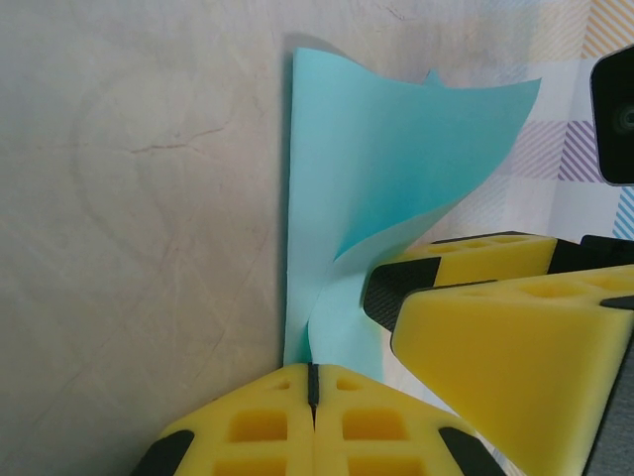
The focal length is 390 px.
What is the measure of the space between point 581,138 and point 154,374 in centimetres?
67.1

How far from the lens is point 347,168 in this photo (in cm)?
9.6

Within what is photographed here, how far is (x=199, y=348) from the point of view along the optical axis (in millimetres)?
71

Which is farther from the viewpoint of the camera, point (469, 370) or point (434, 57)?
point (434, 57)

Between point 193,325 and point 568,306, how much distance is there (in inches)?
2.55

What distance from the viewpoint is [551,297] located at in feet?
0.255

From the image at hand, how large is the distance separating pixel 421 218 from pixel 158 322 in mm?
92

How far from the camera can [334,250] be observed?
0.099m

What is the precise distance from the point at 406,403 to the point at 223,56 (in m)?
0.068

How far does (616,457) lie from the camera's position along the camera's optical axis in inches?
2.57

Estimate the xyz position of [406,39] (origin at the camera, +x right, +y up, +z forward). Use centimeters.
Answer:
(2.8, 5.9, 11.4)

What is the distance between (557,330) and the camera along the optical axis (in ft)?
0.216

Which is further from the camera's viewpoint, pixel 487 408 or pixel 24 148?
pixel 487 408

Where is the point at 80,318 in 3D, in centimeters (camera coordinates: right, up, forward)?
(-3.2, -1.1, 5.3)

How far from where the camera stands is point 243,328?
7.9cm

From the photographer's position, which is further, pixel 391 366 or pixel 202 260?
pixel 391 366

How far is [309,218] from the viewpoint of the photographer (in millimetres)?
89
